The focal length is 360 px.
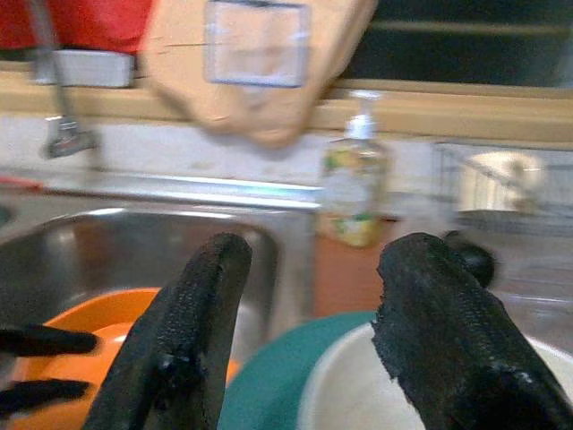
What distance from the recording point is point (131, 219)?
0.517 meters

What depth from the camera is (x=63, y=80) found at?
0.518 m

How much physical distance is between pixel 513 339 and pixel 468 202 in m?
0.421

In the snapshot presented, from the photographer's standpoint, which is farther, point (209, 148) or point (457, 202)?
point (209, 148)

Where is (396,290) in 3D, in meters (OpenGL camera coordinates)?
(0.027, -0.019, -0.088)

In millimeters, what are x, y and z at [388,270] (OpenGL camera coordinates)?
(27, -15, -93)

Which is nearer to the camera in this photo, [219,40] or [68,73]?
[219,40]

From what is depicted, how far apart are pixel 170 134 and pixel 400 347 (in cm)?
54.7

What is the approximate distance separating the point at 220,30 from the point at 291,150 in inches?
7.47

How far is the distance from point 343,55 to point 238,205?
10.41 inches

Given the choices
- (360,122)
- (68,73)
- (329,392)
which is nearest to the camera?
(329,392)

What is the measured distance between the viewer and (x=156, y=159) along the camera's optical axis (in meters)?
0.581

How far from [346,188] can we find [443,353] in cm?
36.9

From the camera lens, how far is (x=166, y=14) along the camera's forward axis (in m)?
0.501

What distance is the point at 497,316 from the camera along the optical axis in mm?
64

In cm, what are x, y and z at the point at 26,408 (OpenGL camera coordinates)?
(-17.1, -12.9, -23.9)

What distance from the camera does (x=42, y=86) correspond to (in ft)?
1.929

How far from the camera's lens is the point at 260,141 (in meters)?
0.534

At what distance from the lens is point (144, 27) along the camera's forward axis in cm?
53.4

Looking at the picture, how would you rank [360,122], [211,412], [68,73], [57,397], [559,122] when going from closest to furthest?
[211,412]
[57,397]
[360,122]
[559,122]
[68,73]

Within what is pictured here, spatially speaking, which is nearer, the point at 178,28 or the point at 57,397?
the point at 57,397

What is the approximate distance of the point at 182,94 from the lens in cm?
53.2
